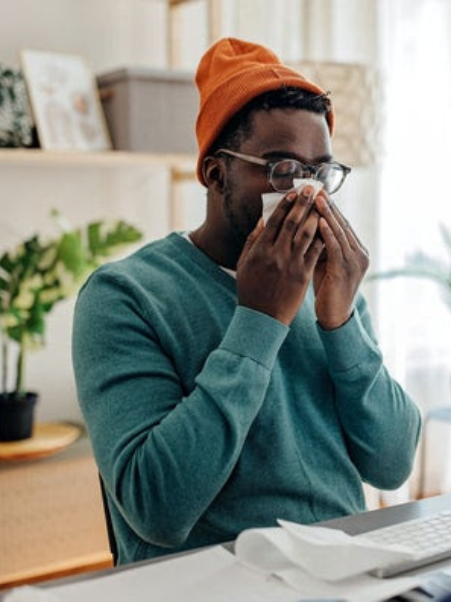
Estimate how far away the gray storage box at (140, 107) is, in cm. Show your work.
Endpoints: (101, 106), (197, 106)
Physical span ~ 25.2 cm
Span in the image = 197 - 101 = 96 px
Focal length ~ 940 px
Distance = focal length * physical span / span in the image = 940 * 25.2 / 96 = 246.8 cm
